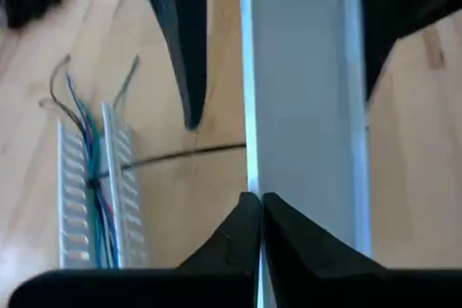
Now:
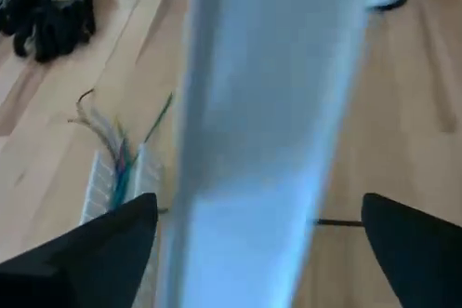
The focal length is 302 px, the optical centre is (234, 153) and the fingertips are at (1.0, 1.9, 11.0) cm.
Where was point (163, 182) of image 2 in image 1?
[133, 145]
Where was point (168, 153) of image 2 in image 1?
[139, 116]
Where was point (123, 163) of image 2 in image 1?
[90, 134]
